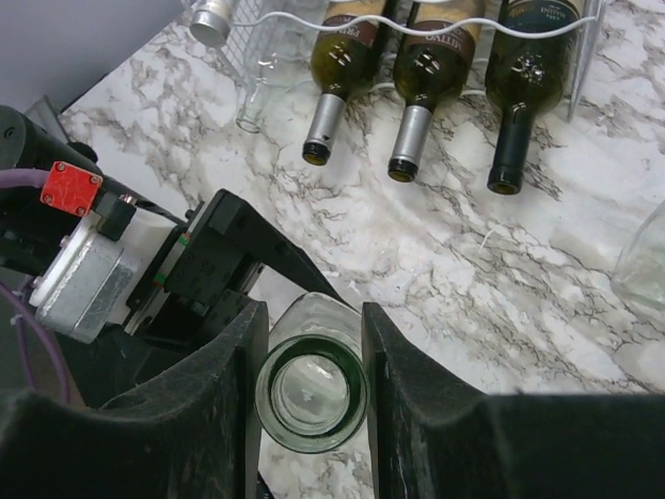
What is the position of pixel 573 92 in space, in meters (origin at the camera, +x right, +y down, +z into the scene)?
(0.228, -0.148, 0.434)

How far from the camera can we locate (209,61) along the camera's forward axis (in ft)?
2.016

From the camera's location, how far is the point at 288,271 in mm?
270

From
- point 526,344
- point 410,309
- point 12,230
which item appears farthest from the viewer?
point 410,309

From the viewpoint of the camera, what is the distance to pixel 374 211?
0.478m

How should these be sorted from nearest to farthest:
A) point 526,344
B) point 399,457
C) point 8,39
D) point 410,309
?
1. point 399,457
2. point 526,344
3. point 410,309
4. point 8,39

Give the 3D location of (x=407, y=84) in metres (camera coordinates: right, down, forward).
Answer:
(0.073, -0.160, 0.450)

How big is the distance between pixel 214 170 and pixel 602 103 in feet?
1.384

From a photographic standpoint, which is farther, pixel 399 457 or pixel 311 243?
pixel 311 243

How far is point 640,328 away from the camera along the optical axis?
0.377 m

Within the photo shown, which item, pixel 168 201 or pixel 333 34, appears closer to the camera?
pixel 333 34

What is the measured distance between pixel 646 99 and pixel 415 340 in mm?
320

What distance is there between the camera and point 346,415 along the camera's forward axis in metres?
0.116

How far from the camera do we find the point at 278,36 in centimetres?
59.5

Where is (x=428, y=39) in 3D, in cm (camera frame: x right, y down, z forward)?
(9.0, -19.6, 43.1)

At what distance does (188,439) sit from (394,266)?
1.295 feet

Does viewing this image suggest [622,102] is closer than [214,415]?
No

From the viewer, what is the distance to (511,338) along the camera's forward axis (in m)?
0.403

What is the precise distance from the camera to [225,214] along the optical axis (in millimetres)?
239

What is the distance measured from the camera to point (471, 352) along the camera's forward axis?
1.341ft

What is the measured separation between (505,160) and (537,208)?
6.5cm

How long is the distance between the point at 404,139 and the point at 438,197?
0.228 feet

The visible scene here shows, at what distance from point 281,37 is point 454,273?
0.378 meters
